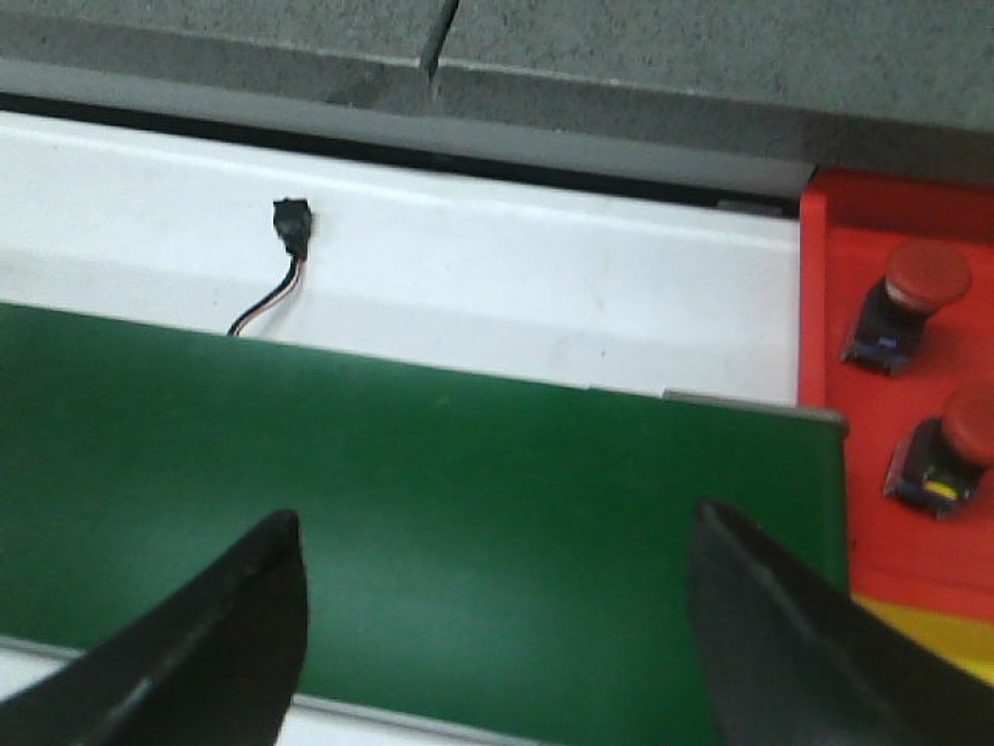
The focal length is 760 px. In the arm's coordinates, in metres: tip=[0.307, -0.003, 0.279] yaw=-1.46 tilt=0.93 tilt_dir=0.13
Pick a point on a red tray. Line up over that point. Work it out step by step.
Red tray: at (912, 558)
Where the gripper would land: (530, 729)
Offset right in the image ≈ 0.183 m
Offset up in the image ≈ 0.078 m
Image right, in the arm's axes = (cos(yaw), sin(yaw)) = (cos(-1.46), sin(-1.46)) = (0.111, -0.994)
Image up, in the arm's axes = (-sin(yaw), cos(yaw)) = (0.994, 0.111)
Move = offset right · image right + offset up · image up = 0.183 · (0.111, -0.994) + 0.078 · (0.994, 0.111) = (0.098, -0.173) m
New position = tip + move = (0.307, -0.003) + (0.098, -0.173) = (0.405, -0.176) m
Distance to move = √(0.098² + (-0.173)²) = 0.199 m
Lined up before moving (within 0.02 m)? 0.199 ≥ 0.02, so no
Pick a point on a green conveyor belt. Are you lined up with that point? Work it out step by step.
Green conveyor belt: at (499, 524)
Where the gripper would land: (530, 729)
Offset right in the image ≈ -0.010 m
Offset up in the image ≈ 0.075 m
Image right, in the arm's axes = (cos(yaw), sin(yaw)) = (cos(-1.46), sin(-1.46)) = (0.111, -0.994)
Image up, in the arm's axes = (-sin(yaw), cos(yaw)) = (0.994, 0.111)
Move = offset right · image right + offset up · image up = -0.010 · (0.111, -0.994) + 0.075 · (0.994, 0.111) = (0.073, 0.018) m
New position = tip + move = (0.307, -0.003) + (0.073, 0.018) = (0.380, 0.015) m
Distance to move = √(0.073² + 0.018²) = 0.075 m
Lined up (within 0.02 m)? 0.075 ≥ 0.02, so no
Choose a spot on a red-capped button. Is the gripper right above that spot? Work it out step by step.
Red-capped button: at (968, 411)
Where the gripper would land: (530, 729)
Offset right in the image ≈ 0.188 m
Offset up in the image ≈ 0.117 m
Image right, in the arm's axes = (cos(yaw), sin(yaw)) = (cos(-1.46), sin(-1.46)) = (0.111, -0.994)
Image up, in the arm's axes = (-sin(yaw), cos(yaw)) = (0.994, 0.111)
Move = offset right · image right + offset up · image up = 0.188 · (0.111, -0.994) + 0.117 · (0.994, 0.111) = (0.137, -0.174) m
New position = tip + move = (0.307, -0.003) + (0.137, -0.174) = (0.444, -0.177) m
Distance to move = √(0.137² + (-0.174)²) = 0.221 m
Lined up (within 0.02 m)? 0.221 ≥ 0.02, so no
